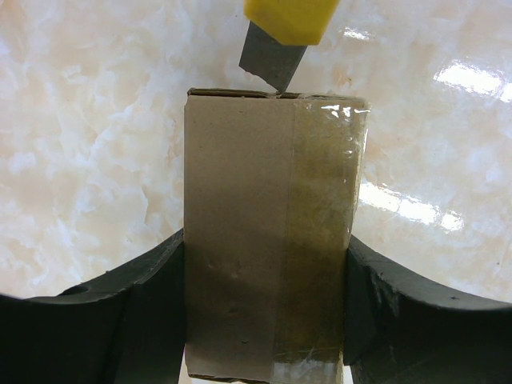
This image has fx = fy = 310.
What distance lies between the grey blade and the tips of the gripper (cm)? A rough figure will do. Answer in a sentence.
The straight-line distance between the gripper tips and the grey blade is 8 centimetres.
What distance lies between the box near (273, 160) and the tips of the gripper (cm)? A rough figure will do. Answer in a sentence.
The straight-line distance between the gripper tips and the box is 5 centimetres.
